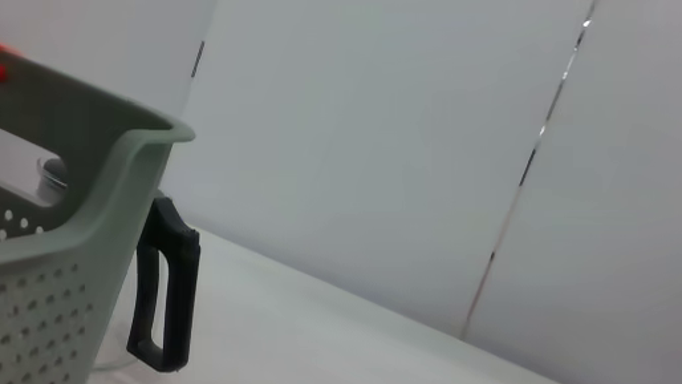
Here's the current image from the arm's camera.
Let me know the length of the black handle.
[a] 15 millimeters
[b] 105 millimeters
[c] 55 millimeters
[d] 29 millimeters

[b] 105 millimeters

What is the distance between the camera and the black handle?
[a] 85 millimeters
[b] 501 millimeters
[c] 277 millimeters
[d] 154 millimeters

[b] 501 millimeters

